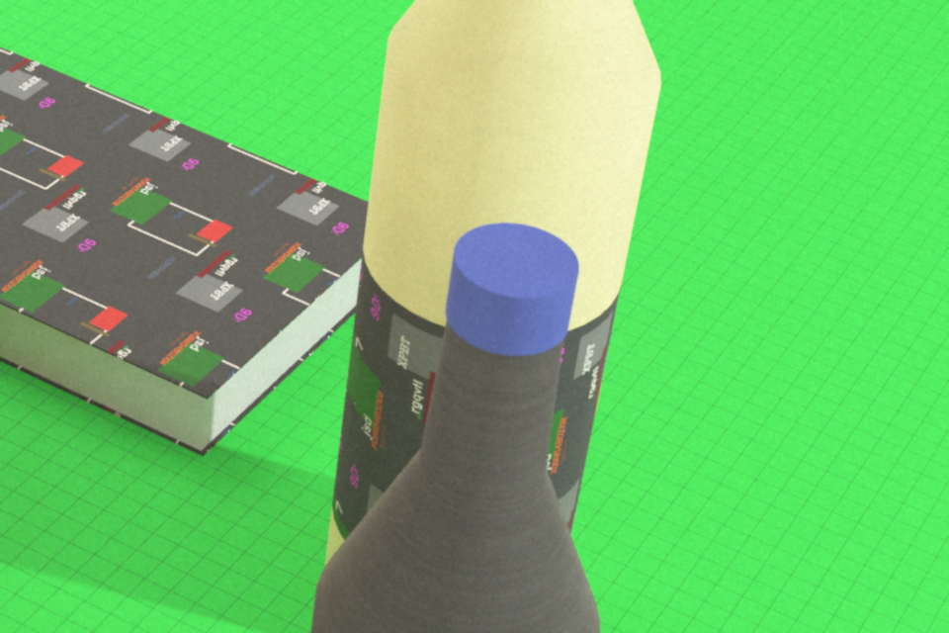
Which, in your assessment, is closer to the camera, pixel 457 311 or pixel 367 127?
pixel 457 311

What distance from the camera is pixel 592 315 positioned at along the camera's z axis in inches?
32.12

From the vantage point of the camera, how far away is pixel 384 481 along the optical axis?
0.854m

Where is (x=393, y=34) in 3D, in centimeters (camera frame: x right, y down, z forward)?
(-2.6, -9.0, 78.9)

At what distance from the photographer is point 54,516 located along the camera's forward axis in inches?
36.90

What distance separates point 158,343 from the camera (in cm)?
97.9

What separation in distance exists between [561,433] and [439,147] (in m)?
0.124

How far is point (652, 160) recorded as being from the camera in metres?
1.185

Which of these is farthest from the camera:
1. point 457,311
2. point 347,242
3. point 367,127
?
point 367,127

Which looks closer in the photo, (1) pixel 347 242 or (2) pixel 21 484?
(2) pixel 21 484

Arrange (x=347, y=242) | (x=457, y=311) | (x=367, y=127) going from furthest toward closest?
(x=367, y=127), (x=347, y=242), (x=457, y=311)

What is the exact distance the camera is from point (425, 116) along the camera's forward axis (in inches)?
30.20

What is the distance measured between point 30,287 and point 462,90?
0.990 ft

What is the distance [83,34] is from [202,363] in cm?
29.7

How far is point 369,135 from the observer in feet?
3.844

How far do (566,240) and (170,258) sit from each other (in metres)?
0.285

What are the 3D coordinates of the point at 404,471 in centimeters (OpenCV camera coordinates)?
(-1.8, 3.9, 63.1)

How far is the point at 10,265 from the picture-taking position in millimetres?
1008

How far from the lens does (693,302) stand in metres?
1.098

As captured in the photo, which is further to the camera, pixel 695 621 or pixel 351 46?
pixel 351 46

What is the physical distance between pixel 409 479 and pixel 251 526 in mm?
332

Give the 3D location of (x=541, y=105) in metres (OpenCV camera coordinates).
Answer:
(0.020, -0.064, 0.756)

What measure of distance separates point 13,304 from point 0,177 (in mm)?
88
